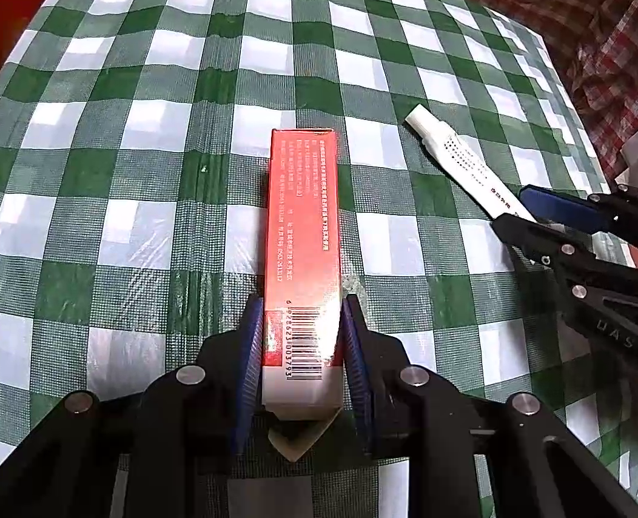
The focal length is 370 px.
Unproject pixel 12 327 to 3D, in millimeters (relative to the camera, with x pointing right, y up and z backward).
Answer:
(-127, -34, -116)

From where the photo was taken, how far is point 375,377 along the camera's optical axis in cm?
8.3

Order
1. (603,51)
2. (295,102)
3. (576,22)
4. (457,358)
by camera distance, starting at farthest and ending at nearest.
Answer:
(576,22), (603,51), (295,102), (457,358)

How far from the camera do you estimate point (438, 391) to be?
0.248ft

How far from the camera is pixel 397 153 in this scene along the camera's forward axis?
0.635ft

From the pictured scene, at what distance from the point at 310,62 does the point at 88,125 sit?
0.132 m

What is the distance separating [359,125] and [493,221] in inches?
3.69

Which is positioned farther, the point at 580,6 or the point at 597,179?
the point at 580,6

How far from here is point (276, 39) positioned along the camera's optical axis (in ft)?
0.658

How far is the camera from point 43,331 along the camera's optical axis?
12.1 cm

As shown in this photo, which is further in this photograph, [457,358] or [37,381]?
[457,358]

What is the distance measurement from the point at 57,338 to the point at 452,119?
24.5 cm

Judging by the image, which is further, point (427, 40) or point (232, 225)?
point (427, 40)

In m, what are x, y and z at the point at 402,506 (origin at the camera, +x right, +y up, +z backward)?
(0.037, -0.109, -0.134)

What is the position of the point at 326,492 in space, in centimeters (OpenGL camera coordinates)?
(0.4, -9.5, -12.9)

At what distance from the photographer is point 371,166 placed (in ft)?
0.608

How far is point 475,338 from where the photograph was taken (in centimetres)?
16.9

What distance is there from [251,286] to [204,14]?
0.587ft

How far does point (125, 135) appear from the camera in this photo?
6.15 inches

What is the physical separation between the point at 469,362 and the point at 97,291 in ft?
0.550

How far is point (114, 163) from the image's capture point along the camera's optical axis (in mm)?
151

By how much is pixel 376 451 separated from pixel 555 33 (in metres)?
0.675

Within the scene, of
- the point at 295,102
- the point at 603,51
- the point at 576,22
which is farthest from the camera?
the point at 576,22
